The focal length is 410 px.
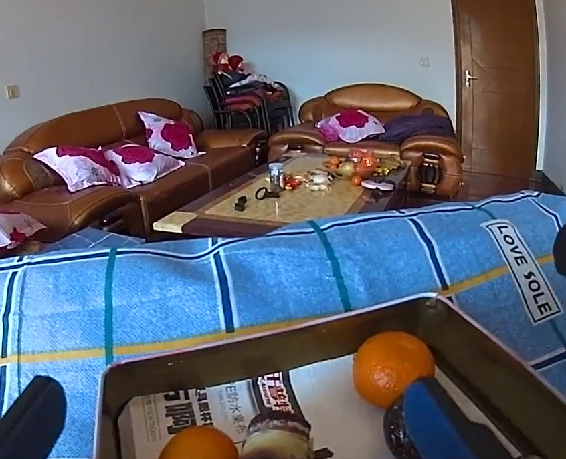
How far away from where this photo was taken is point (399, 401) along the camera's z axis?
0.589 feet

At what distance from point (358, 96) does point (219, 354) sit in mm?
3701

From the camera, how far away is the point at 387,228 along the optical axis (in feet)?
1.015

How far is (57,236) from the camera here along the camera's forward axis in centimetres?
158.5

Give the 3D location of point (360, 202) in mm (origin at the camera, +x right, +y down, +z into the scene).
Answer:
(302, -109, 1581)

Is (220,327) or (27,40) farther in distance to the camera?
(27,40)

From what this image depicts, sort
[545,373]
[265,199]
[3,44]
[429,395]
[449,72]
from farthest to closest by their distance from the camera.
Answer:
1. [449,72]
2. [3,44]
3. [265,199]
4. [545,373]
5. [429,395]

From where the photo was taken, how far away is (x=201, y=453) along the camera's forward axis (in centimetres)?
15.4

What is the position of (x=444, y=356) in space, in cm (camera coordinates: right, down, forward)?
(10.5, 7.8, 23.8)

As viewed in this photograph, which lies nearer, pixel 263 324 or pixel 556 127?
pixel 263 324

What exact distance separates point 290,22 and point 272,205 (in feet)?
10.123

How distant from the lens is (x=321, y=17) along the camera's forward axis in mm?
3765

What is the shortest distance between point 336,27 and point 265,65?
0.852m

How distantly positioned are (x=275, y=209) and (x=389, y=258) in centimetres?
125.0

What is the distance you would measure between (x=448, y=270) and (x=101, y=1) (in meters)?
3.427

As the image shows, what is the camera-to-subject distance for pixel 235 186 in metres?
1.861

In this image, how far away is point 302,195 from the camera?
166.4 cm

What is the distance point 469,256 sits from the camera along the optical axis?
0.958 ft

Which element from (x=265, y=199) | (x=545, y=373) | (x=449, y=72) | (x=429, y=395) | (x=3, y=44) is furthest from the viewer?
(x=449, y=72)

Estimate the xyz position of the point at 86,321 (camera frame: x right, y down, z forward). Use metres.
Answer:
(-0.127, 0.059, 0.239)

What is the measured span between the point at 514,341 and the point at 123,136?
284.7 cm

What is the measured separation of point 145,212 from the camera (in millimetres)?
2020

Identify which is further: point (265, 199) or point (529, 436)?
point (265, 199)
